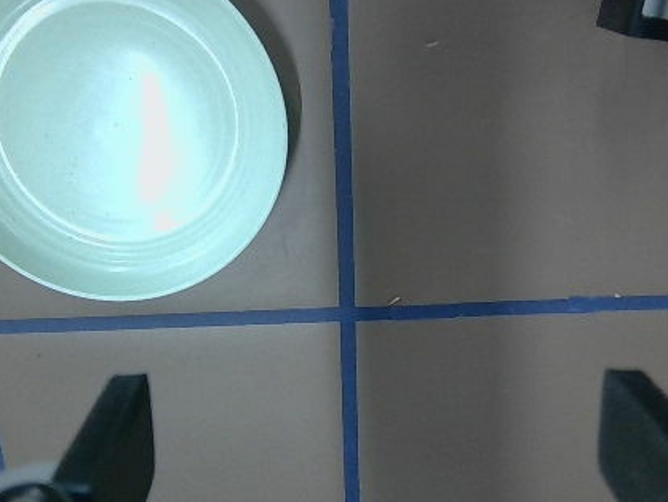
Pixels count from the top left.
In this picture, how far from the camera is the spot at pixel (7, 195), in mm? It's roughly 429 mm from the lens.
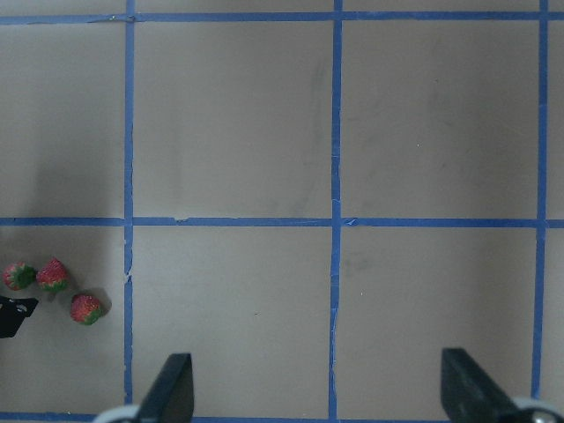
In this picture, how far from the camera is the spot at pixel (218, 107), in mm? It's roughly 473 mm from the lens.
